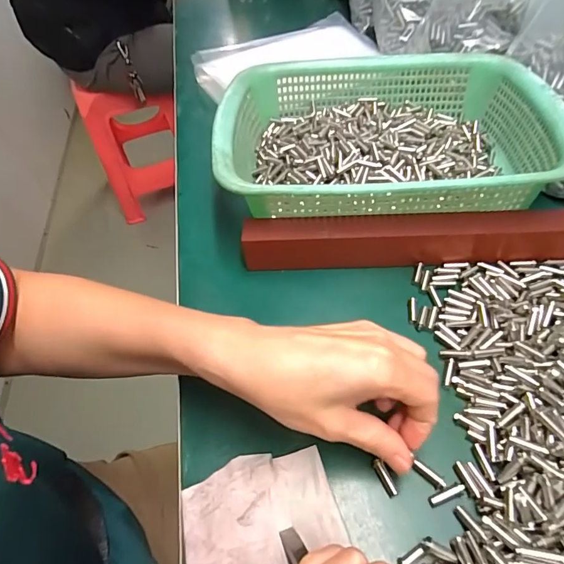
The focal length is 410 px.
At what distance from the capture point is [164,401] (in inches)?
28.94

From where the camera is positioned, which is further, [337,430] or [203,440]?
[203,440]

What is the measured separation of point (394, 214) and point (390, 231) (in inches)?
0.87

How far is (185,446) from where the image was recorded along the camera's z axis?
0.263 m

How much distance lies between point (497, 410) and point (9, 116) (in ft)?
6.302

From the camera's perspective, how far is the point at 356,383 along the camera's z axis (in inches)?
7.96

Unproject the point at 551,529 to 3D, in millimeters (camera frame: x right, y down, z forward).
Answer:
(139, 128, 205)

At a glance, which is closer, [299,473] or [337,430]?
[337,430]

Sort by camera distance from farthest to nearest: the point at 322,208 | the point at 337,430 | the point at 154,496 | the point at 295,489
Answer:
1. the point at 154,496
2. the point at 322,208
3. the point at 295,489
4. the point at 337,430

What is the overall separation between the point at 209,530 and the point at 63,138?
1844 millimetres

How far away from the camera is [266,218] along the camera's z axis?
1.107ft

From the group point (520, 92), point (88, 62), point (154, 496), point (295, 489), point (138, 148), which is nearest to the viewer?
point (295, 489)

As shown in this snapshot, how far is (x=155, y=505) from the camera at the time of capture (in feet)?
1.450

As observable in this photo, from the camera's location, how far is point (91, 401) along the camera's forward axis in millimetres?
726

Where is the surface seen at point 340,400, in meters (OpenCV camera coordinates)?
(0.030, 0.061, 0.209)

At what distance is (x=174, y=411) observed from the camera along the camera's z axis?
733mm

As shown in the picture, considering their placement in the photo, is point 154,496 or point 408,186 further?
point 154,496

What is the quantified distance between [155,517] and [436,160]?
455 millimetres

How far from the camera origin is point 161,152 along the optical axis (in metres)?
1.863

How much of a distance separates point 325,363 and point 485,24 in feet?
1.495

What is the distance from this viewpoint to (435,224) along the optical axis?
1.044 ft

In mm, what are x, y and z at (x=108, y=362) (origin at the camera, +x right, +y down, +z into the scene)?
(-112, 52, 273)

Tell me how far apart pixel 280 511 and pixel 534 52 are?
18.86 inches
